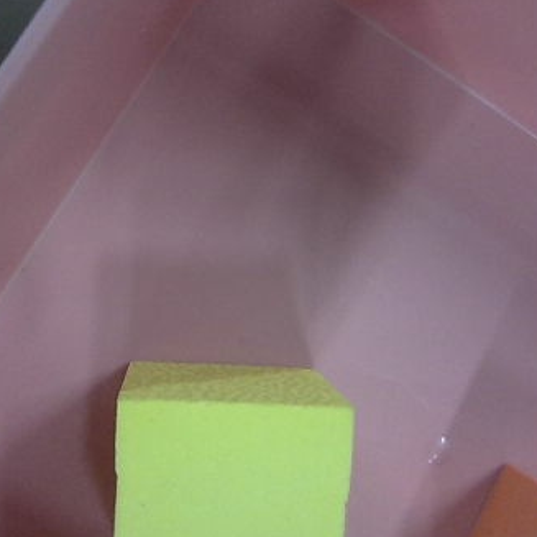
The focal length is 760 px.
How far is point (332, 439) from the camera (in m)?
0.194
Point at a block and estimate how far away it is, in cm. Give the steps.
Location: (232, 450)
Edges: (118, 490), (345, 502)
Size in the image = √((345 − 118)² + (502 − 490)²) = 227 px
Real size ≈ 5.7 cm
Depth = focal length × real size ÷ size in the image = 760 × 5.7 ÷ 227 = 19.1 cm
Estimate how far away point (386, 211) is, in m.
0.261
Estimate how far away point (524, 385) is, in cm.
26.5
